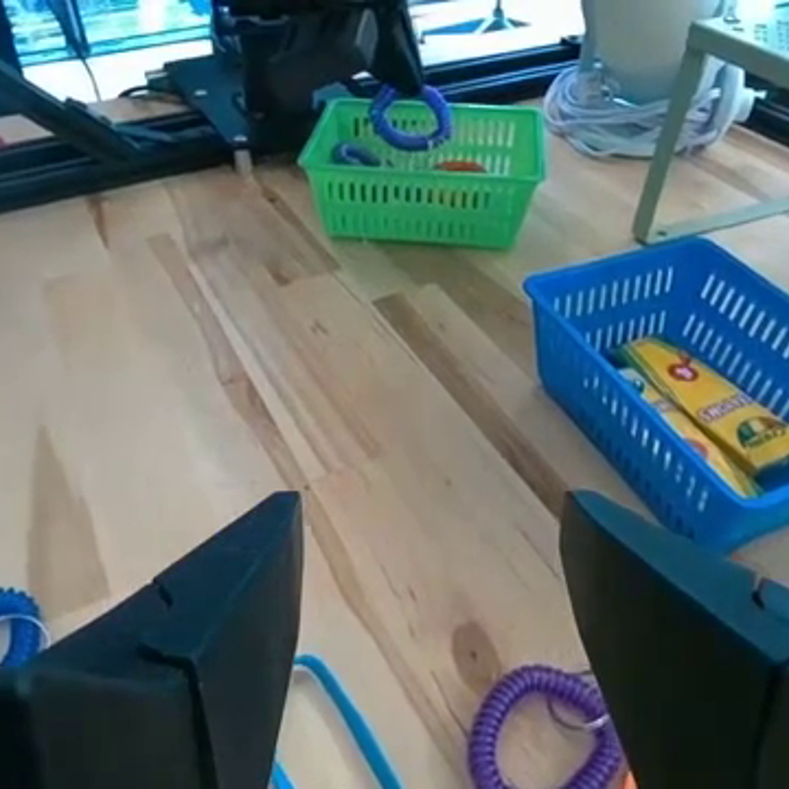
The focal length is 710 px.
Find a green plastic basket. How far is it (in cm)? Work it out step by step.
Location: (399, 200)
Edge pixels: (303, 166), (541, 179)
Apparent size = √((541 − 303)² + (179 − 166)²) = 238 px
Actual size ≈ 14.7 cm
Distance from the camera = focal length × actual size / apparent size = 710 × 14.7 / 238 = 43.9 cm
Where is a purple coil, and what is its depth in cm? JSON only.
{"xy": [542, 680], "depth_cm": 24.9}
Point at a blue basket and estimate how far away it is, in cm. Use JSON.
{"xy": [678, 292], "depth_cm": 38.1}
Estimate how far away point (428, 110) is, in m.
0.523
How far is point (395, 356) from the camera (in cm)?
39.2
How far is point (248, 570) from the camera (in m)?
0.076
